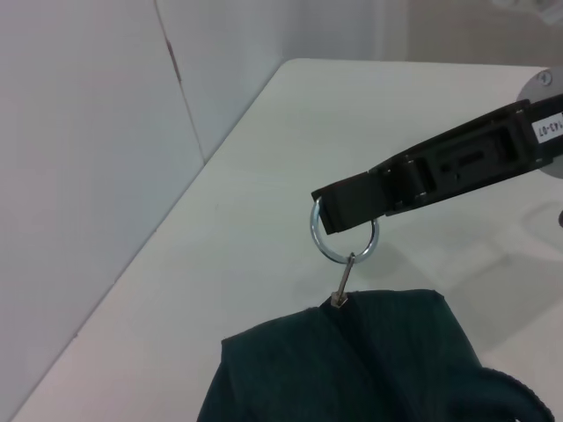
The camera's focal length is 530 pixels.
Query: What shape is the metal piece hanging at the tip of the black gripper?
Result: A round ring
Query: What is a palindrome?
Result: A palindrome is a word or phrase that reads the same forwards and backwards, such as "level".
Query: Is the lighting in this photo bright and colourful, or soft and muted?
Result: Soft and muted
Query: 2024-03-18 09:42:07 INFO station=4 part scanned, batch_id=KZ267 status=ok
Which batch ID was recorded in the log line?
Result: KZ267
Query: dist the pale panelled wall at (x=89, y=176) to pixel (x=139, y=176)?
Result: 2.6 in
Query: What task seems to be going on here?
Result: A gripper seems to be holding up a dark cloth by a metal ring.
